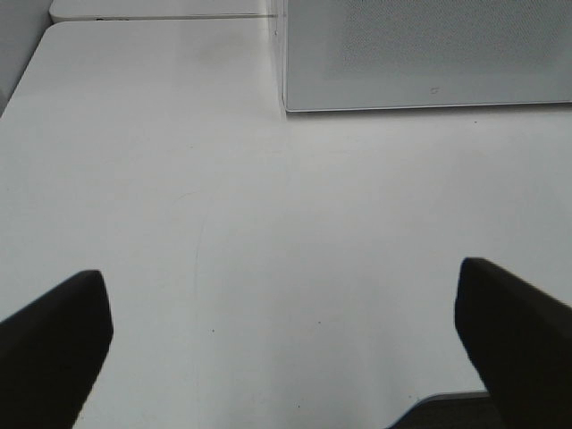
Judging by eye, the point at column 309, row 301 is 40 cm from the camera.
From where the picture was taken, the point at column 370, row 54 is about 49 cm away.
For the point at column 155, row 408 versus the microwave at column 428, row 54, the deeper object is the microwave at column 428, row 54.
Of the point at column 325, row 269 and the point at column 148, row 365, the shallower in depth is the point at column 148, row 365.
The depth at the point at column 155, row 130 is 54 cm.
